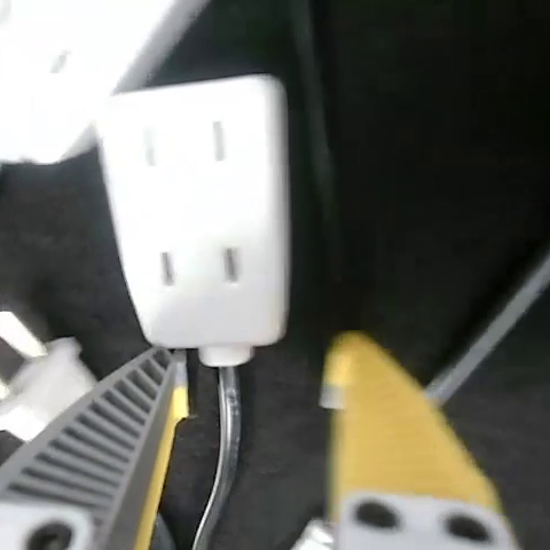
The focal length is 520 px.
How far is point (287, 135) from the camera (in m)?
0.104
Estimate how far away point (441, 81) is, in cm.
9.6
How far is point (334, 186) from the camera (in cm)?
10.6
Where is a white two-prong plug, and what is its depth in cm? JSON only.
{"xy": [52, 378], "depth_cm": 12.6}
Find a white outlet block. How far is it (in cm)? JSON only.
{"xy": [194, 154], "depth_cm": 9.8}
